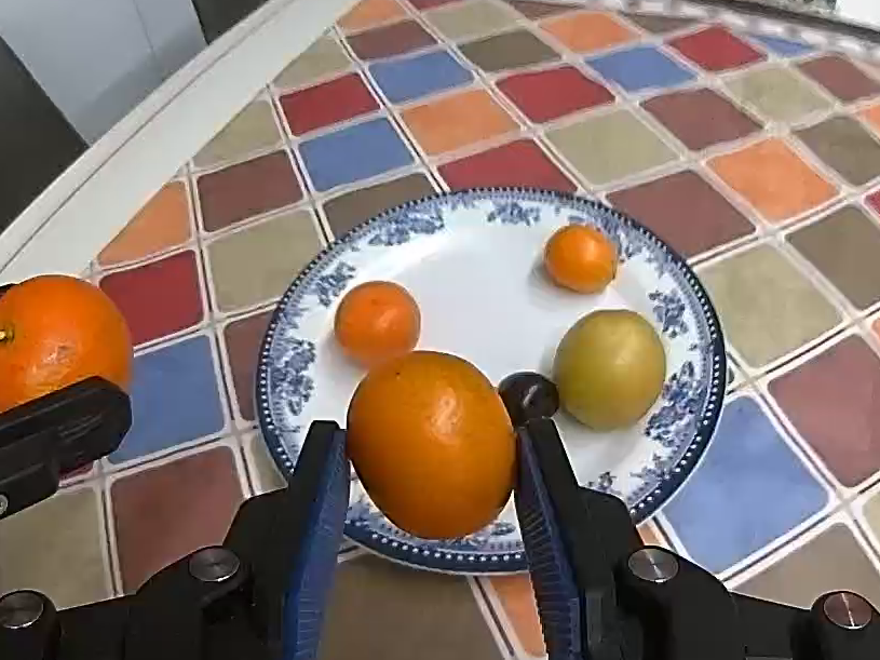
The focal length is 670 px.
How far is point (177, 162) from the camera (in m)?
0.468
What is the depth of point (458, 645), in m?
0.220
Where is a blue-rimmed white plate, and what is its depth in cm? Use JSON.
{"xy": [465, 251], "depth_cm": 35.7}
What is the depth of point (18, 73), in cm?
72.1
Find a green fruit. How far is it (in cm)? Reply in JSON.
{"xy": [610, 367], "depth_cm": 25.2}
